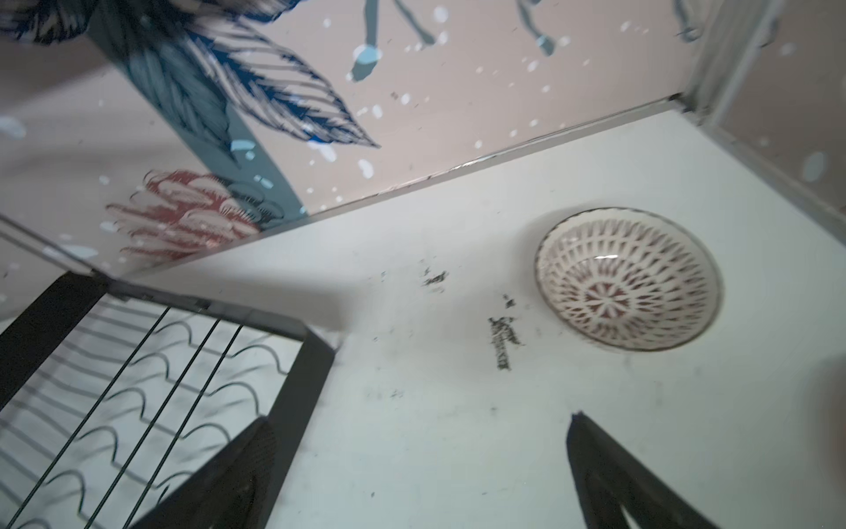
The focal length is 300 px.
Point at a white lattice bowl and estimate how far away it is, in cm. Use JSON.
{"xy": [627, 279], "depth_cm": 25.3}
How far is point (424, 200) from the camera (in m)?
0.394
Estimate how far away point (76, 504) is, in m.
0.277
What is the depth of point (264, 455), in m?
0.089
